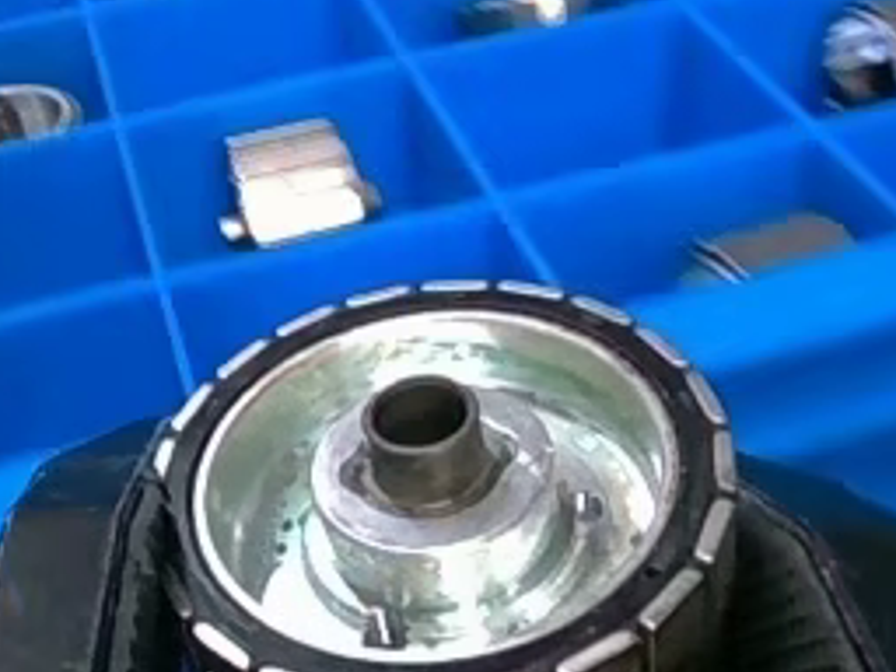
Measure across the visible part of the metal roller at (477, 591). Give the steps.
Real size ≈ 3.1 cm
Edge pixels: (186, 637), (729, 552)
Size in pixels = √((729 − 186)² + (637 − 552)²) = 550 px
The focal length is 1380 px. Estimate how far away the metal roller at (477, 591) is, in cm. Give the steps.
Distance = focal length × real size / size in pixels = 1380 × 3.1 / 550 = 7.8 cm
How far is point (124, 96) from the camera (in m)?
0.287
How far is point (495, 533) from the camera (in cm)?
7.9
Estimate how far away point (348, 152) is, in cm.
23.8
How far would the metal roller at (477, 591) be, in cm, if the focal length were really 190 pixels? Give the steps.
Distance = focal length × real size / size in pixels = 190 × 3.1 / 550 = 1.1 cm
